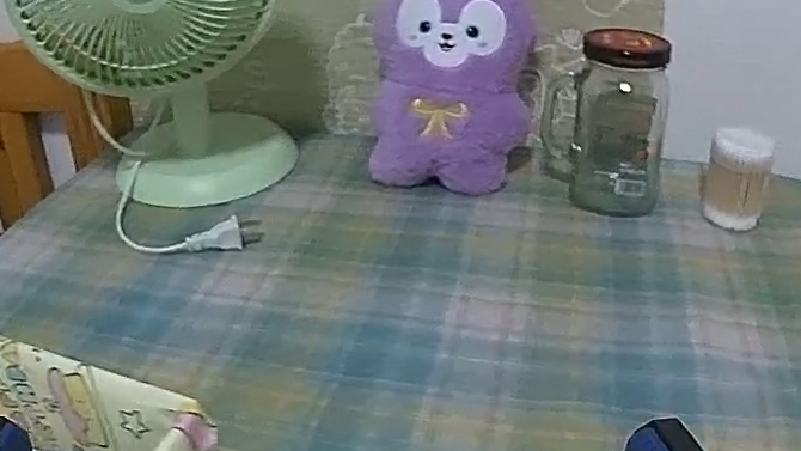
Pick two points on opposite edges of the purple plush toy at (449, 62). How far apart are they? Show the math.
Actual size ≈ 12.0 cm
Edge pixels: (381, 61), (523, 65)
Size in the image = √((523 − 381)² + (65 − 61)²) = 142 px
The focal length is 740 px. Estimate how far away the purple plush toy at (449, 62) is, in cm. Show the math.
Distance from the camera = focal length × actual size / size in the image = 740 × 12.0 / 142 = 62.5 cm
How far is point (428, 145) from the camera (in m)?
0.60
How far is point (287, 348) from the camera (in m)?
0.46
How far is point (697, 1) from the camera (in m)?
0.58
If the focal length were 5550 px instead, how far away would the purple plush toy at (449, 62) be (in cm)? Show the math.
Distance from the camera = focal length × actual size / size in the image = 5550 × 12.0 / 142 = 469.0 cm
